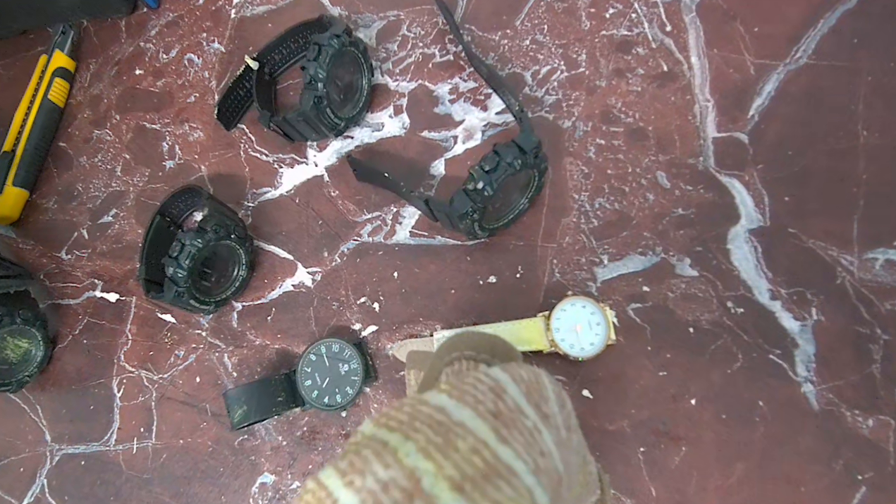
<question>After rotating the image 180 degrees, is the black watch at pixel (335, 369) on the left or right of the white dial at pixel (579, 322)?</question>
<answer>right</answer>
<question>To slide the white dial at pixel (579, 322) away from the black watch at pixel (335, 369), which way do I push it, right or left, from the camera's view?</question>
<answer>right</answer>
